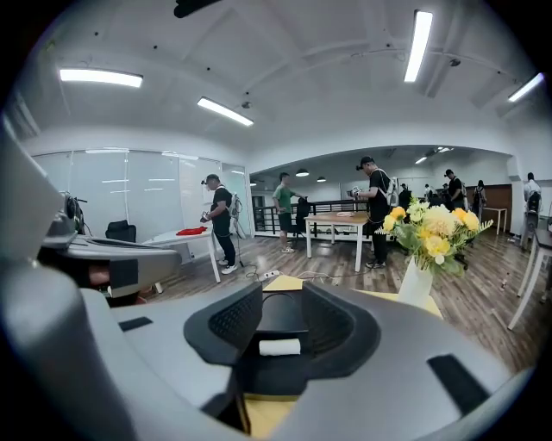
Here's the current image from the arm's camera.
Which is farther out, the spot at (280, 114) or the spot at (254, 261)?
spot at (280, 114)

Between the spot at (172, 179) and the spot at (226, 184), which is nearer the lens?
spot at (172, 179)

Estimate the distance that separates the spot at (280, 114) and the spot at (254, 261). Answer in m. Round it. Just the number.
3.8

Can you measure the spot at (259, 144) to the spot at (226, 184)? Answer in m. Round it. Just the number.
1.6

